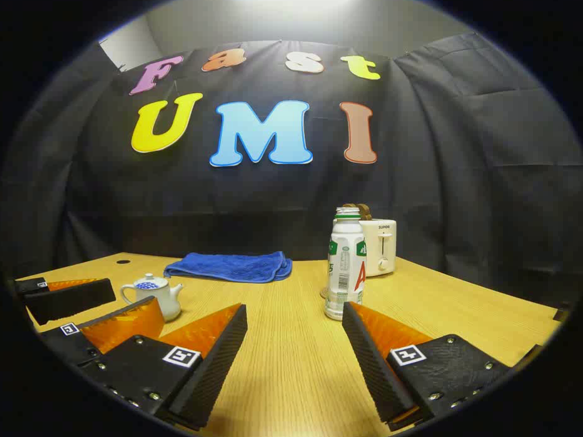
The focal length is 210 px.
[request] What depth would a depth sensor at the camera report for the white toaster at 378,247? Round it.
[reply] 18 inches
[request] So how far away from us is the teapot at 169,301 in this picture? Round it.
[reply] 10 inches
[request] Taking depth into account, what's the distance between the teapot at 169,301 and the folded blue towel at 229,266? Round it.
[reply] 10 inches
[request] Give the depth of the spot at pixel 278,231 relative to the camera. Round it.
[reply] 27 inches
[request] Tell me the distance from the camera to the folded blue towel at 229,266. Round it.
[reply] 19 inches
